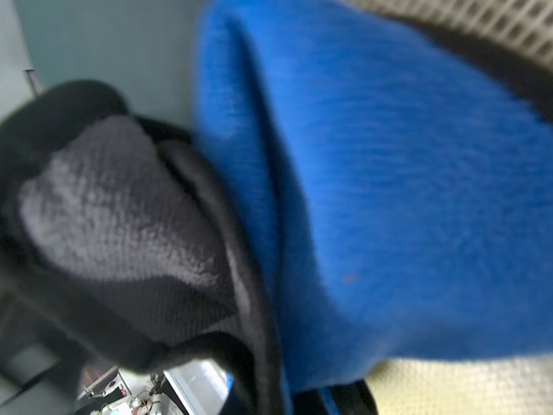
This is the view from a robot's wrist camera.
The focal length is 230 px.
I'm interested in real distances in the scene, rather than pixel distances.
- Work out how far point (298, 396) is from point (525, 382). Roughly is fine.
- roughly 6 cm
- Straight-line distance, point (387, 48) to point (434, 384)? Roughly is fine.
- roughly 10 cm
- Under 3.4 cm from the camera, point (398, 50)? Reply YES or NO.
- NO
- How far is point (503, 380) from point (398, 50)? Roughly is fine.
- roughly 9 cm
- What's the camera depth reading for point (503, 380)? Roughly is fine.
- roughly 7 cm
- the depth at point (387, 48)? Roughly is fine.
- roughly 6 cm
- Point (525, 382) — depth? Roughly is fine.
- roughly 7 cm
